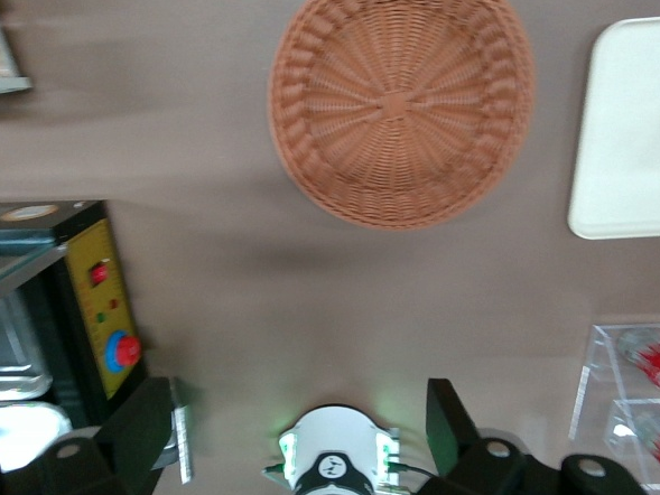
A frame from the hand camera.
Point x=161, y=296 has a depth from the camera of 65 centimetres.
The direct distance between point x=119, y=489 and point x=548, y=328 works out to 68 centimetres.
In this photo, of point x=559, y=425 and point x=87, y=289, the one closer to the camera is point x=87, y=289.
